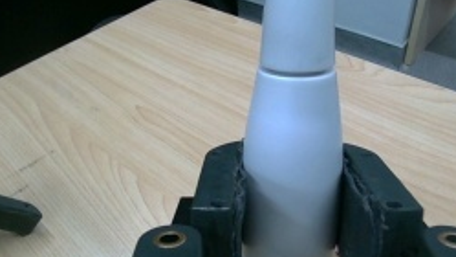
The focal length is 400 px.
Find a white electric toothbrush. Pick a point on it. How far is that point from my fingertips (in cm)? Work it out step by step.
Where the fingertips would meet: at (285, 173), depth: about 11.2 cm
White electric toothbrush: at (293, 142), depth: about 8.4 cm
Forward = object depth - fingertip depth = 8.4 - 11.2 = -2.8 cm
Right of the fingertips: about 0.0 cm
Down from the fingertips: about -0.8 cm
Distance = sqrt(forward^2 + right^2 + down^2) = sqrt((-2.8)^2 + 0.0^2 + (-0.8)^2) = 2.9 cm
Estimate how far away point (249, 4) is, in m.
1.64
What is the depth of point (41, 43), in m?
1.21
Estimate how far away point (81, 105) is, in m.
0.37
